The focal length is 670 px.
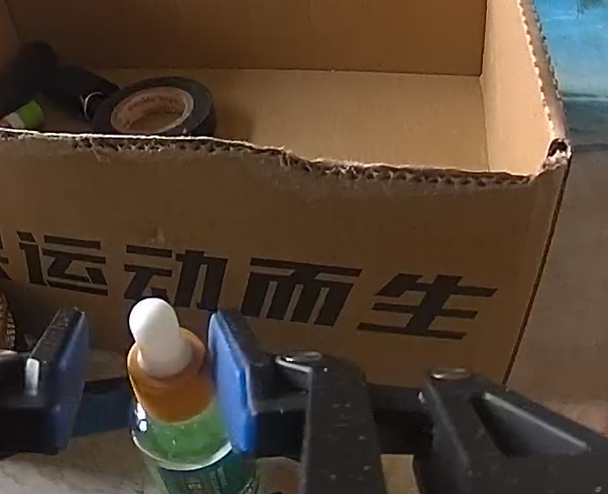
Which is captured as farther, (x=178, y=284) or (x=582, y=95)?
(x=582, y=95)

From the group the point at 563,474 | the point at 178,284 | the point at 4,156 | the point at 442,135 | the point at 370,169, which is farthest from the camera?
the point at 442,135

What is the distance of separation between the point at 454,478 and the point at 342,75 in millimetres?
350

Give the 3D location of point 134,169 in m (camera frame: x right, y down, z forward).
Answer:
(-0.047, -0.022, 0.186)

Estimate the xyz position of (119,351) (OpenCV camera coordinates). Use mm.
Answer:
(-73, 43, 267)

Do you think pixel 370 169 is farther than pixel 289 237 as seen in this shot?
No

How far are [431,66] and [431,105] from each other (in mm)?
31

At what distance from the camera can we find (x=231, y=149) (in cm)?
17.3

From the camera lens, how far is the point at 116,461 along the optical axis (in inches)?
9.36

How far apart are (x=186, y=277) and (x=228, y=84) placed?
213 millimetres

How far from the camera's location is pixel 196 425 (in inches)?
5.44

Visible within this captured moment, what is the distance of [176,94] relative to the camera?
37.3cm

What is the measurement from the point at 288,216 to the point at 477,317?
70 mm

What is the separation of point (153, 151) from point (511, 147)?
0.14 m

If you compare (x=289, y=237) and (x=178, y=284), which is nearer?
(x=289, y=237)

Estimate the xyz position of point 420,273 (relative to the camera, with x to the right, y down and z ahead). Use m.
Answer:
(0.034, 0.008, 0.197)

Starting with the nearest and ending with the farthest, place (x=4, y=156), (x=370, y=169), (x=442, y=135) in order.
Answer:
(x=370, y=169) → (x=4, y=156) → (x=442, y=135)

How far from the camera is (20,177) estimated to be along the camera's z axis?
0.20m

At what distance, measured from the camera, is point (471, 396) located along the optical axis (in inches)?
3.56

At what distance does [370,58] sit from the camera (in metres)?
0.39

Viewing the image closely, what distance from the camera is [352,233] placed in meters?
0.19

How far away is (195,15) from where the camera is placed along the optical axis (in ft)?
1.29

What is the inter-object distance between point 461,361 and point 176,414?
12.2 cm
